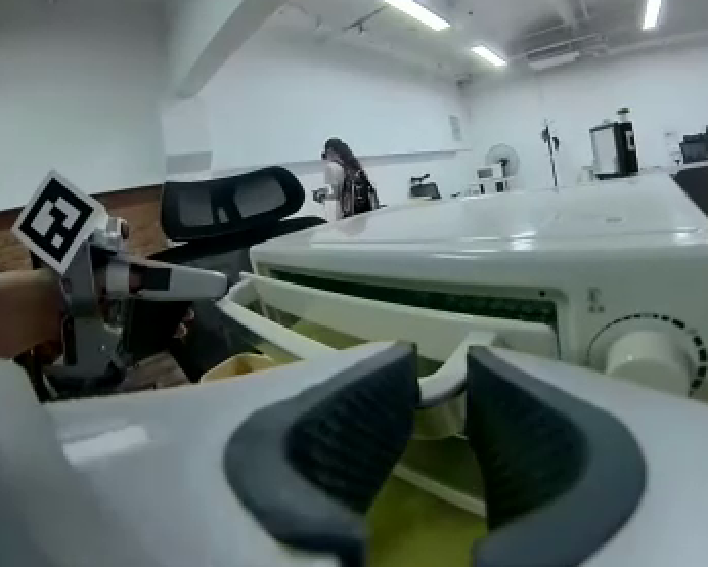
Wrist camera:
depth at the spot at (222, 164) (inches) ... 109.5
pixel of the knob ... (635, 351)
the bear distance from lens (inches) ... Bear not visible
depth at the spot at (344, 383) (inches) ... 3.6
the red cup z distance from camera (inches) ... No red cup in this image
